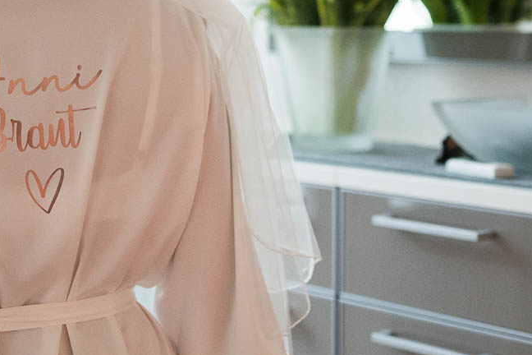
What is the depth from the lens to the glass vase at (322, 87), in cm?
240.6
